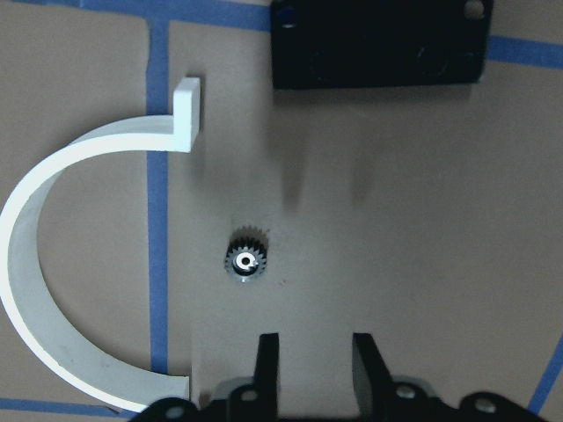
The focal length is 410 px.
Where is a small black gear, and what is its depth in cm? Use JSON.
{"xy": [244, 259], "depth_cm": 20.9}
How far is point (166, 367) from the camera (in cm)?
24.8
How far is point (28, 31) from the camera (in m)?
0.172
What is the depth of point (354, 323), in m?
0.237
